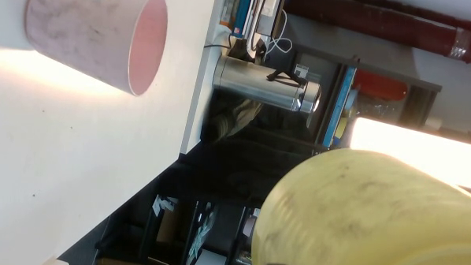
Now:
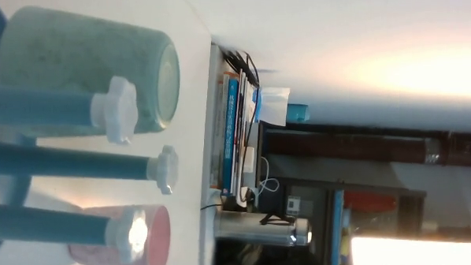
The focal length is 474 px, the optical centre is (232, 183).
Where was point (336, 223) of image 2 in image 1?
[339, 102]
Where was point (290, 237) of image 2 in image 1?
[296, 100]
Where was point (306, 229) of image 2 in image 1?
[316, 95]
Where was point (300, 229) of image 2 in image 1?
[309, 94]
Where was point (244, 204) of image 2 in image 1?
[253, 54]
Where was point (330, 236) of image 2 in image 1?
[329, 114]
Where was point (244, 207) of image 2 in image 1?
[252, 57]
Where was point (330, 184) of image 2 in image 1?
[344, 60]
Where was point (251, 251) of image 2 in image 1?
[249, 108]
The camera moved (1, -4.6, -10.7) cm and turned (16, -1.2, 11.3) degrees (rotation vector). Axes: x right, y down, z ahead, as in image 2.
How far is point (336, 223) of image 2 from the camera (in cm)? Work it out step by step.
Same point in image 1: (339, 102)
Lens distortion: small
Without the rotation = (339, 102) rotated by (-16, 1.2, -11.3) degrees = (343, 214)
Parallax in y = 214 − 223 = -9 px, too small to triangulate
Estimated depth ≈ 234.6 cm
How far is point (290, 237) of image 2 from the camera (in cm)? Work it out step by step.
Same point in image 1: (296, 100)
Lens distortion: small
Without the rotation = (296, 100) rotated by (-16, 1.2, -11.3) degrees = (301, 221)
Parallax in y = 221 − 237 = -16 px
Pixels from centre = 221 − 183 = 38 px
Depth = (focal length × move down − pixels from centre × move ahead) / parallax = (474 × (-4.6) − 38 × (-10.7)) / (-16) = (-2180.4 − (-406.6)) / (-16) = -1773.8 / (-16) = 110.9 cm
